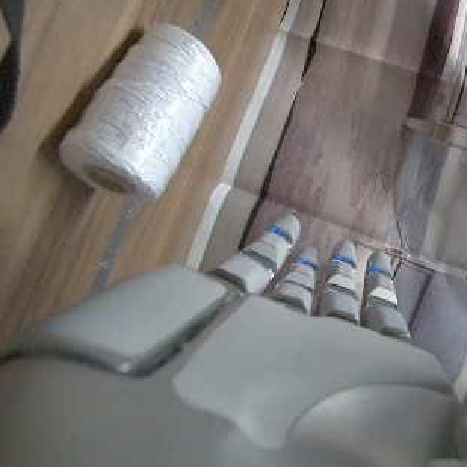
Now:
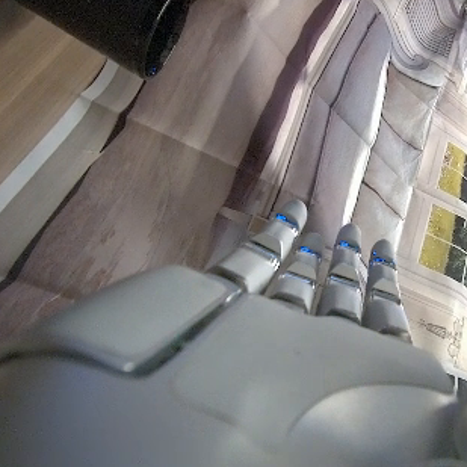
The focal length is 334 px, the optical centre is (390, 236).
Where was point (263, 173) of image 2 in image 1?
[444, 72]
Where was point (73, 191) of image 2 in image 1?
[288, 119]
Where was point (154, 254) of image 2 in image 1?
[354, 171]
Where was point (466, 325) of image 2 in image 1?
out of view
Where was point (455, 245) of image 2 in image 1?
out of view
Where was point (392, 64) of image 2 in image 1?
out of view
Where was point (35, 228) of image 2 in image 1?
[270, 155]
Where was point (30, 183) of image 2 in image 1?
[260, 116]
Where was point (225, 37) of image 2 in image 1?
out of view
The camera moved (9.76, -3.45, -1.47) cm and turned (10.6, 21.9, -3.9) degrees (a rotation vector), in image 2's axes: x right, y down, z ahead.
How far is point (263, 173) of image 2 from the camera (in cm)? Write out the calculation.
In image 1: (444, 72)
Lens distortion: small, but non-square pixels can throw off triangulation
Depth ≈ 53.2 cm
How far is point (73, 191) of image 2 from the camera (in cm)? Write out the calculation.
In image 1: (288, 119)
Lens distortion: small, but non-square pixels can throw off triangulation
Depth ≈ 44.4 cm
